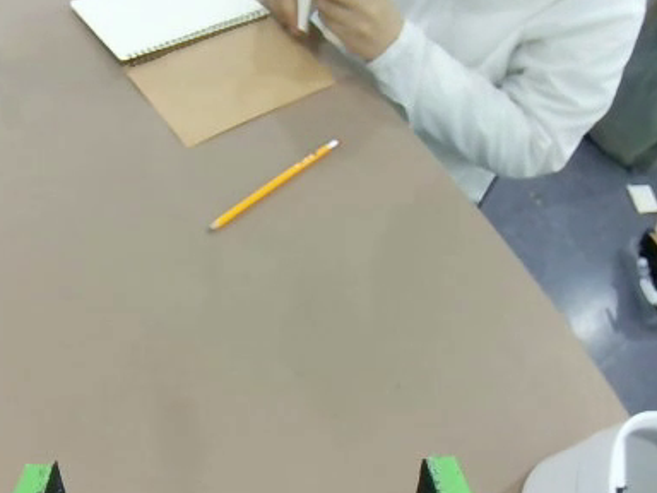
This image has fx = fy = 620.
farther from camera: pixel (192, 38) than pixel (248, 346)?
Yes

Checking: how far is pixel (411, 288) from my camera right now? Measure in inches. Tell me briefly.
Approximately 23.4 inches.

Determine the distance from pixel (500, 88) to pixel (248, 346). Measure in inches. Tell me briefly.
The distance is about 17.4 inches.

